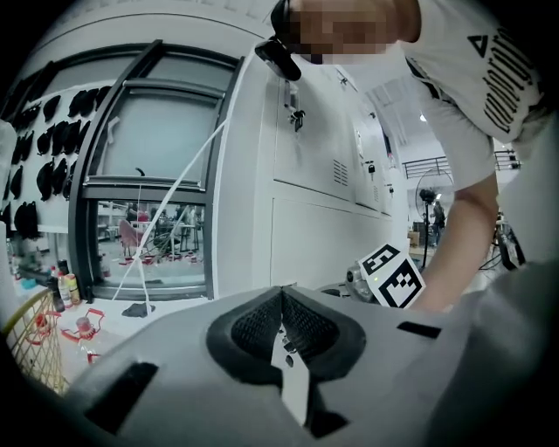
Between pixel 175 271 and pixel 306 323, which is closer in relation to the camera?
pixel 306 323

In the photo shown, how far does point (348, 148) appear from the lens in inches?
13.88

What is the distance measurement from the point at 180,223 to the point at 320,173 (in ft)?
2.855

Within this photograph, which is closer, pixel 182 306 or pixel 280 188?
pixel 280 188

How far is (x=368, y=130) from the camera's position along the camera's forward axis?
0.496 meters

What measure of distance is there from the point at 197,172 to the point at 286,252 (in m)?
0.803

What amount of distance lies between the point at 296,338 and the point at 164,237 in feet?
3.209

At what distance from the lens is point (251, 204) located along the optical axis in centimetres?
19.7

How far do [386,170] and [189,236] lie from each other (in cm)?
131.3

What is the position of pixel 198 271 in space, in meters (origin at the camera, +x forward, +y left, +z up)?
(0.818, 0.575, -0.352)

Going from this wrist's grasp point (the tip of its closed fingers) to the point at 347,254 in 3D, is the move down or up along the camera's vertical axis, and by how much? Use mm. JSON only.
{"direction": "down", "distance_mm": 39}

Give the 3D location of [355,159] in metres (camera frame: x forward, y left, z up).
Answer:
(0.373, -0.248, 0.204)

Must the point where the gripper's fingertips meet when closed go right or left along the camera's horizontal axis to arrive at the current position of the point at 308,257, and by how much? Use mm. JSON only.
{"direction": "right", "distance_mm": 50}

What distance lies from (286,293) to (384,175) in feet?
2.644

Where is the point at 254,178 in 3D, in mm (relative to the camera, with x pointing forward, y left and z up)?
(194, 39, 66)

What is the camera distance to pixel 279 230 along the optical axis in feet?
0.710

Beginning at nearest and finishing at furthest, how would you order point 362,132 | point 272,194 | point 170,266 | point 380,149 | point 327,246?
point 272,194 → point 327,246 → point 362,132 → point 380,149 → point 170,266

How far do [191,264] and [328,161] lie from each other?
99.5 centimetres

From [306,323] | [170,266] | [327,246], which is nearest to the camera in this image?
[306,323]

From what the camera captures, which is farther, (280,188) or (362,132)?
(362,132)

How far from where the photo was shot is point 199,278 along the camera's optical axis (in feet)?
2.687

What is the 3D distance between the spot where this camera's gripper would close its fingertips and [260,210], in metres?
0.118

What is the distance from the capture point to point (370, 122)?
55.5cm

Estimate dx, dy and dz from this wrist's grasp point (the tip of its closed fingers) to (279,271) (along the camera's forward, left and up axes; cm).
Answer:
(11.0, 0.8, -3.3)

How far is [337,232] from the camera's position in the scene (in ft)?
1.017

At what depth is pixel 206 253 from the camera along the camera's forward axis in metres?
0.766

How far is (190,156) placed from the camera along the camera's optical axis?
713mm
